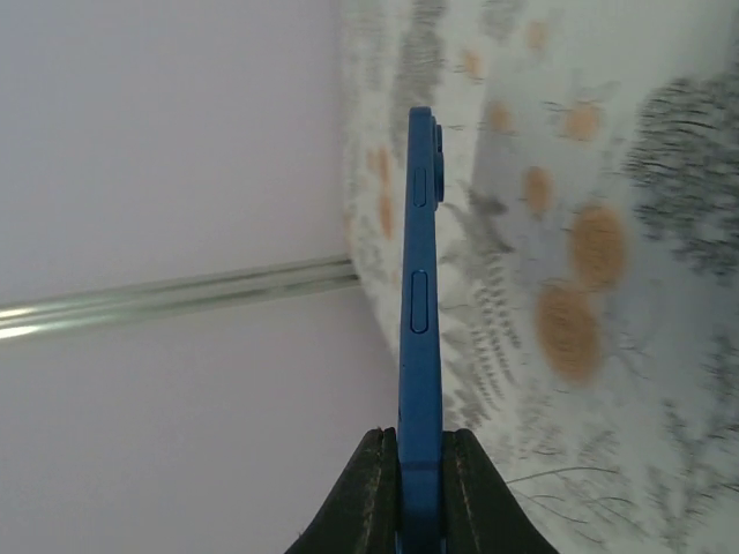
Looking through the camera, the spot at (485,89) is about 22 centimeters away.
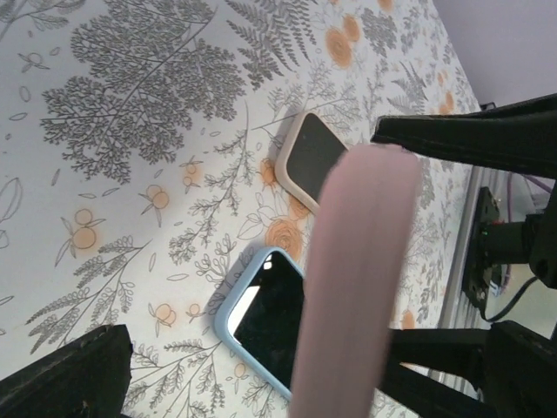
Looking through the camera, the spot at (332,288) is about 5 centimeters away.
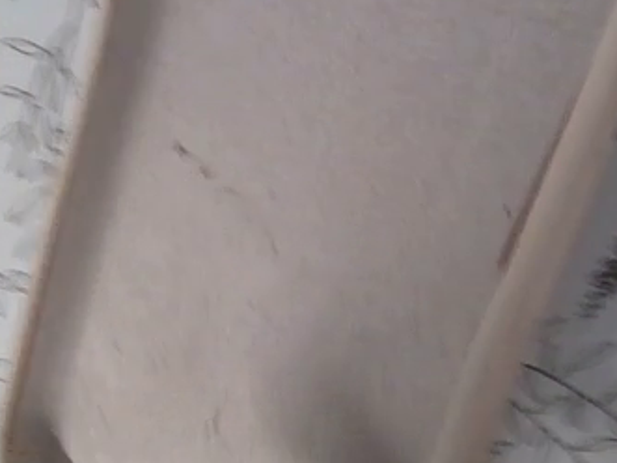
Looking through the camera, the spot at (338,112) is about 12 centimeters away.
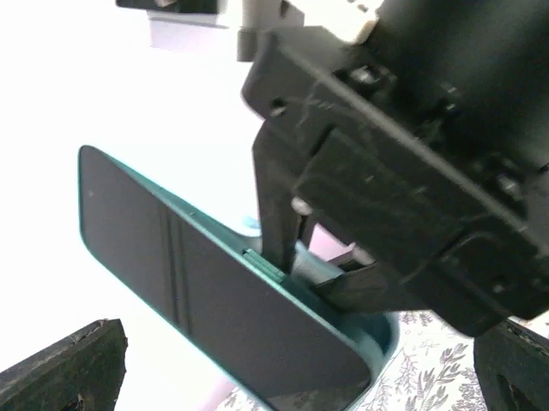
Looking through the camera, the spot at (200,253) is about 13 centimeters away.
